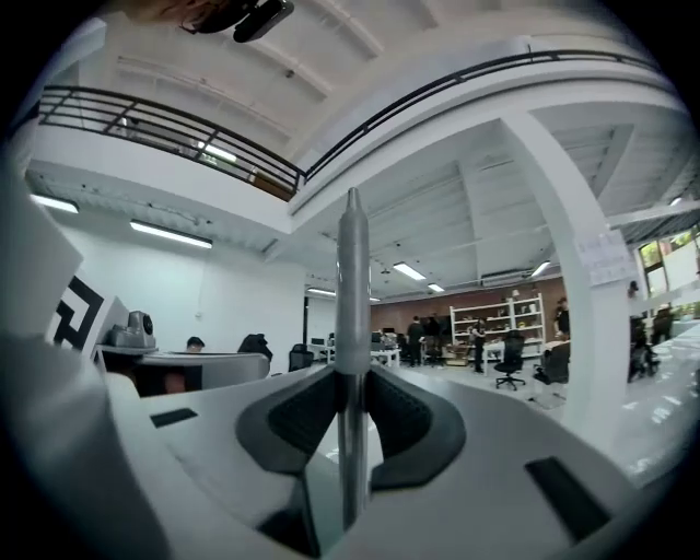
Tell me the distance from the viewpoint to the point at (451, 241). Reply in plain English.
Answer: The point at (451, 241) is at a depth of 2.426 m.
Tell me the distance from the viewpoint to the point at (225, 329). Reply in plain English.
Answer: The point at (225, 329) is at a depth of 2.078 m.
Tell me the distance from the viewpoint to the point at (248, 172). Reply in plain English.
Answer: The point at (248, 172) is at a depth of 1.715 m.
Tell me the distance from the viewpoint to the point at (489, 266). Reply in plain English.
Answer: The point at (489, 266) is at a depth of 3.394 m.
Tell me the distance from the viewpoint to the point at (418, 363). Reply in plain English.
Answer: The point at (418, 363) is at a depth of 4.493 m.
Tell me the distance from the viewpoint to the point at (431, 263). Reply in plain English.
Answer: The point at (431, 263) is at a depth of 3.307 m.
